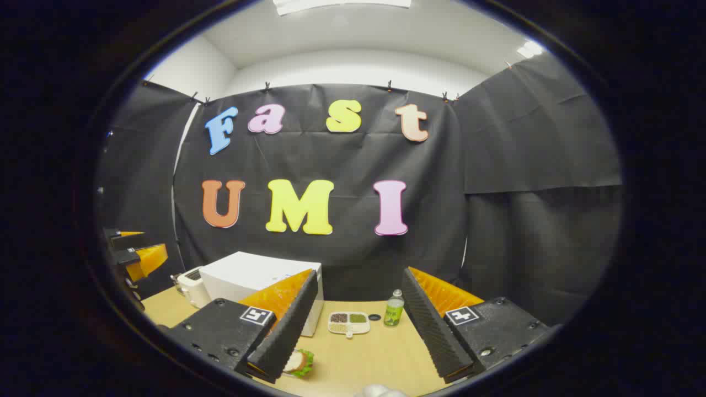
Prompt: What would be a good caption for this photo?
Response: A robot gripper over a table, facing colourful letters that spell "Fast UMI".

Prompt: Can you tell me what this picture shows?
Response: A fisheye view past two black and orange gripper fingers shows a wooden table with a white box, a sectioned tray and a small bottle, in front of black curtains with colourful letters on them.

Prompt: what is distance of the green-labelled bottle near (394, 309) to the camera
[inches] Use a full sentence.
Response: Seen from the camera, the green-labelled bottle near (394, 309) lies at a depth of 19.3 inches.

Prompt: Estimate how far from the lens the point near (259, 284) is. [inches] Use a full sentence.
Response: By my estimate, the point near (259, 284) is 17.1 inches from the camera.

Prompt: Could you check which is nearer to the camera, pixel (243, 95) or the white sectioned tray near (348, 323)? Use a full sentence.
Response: In the depth comparison of pixel (243, 95) and the white sectioned tray near (348, 323), the closer one is the white sectioned tray near (348, 323).

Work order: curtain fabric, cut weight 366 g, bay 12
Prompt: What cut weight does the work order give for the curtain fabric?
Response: 366 g

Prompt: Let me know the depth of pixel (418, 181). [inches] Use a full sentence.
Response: Pixel (418, 181) is at a depth of 34.3 inches.

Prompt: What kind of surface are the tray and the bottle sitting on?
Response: A light wooden tabletop

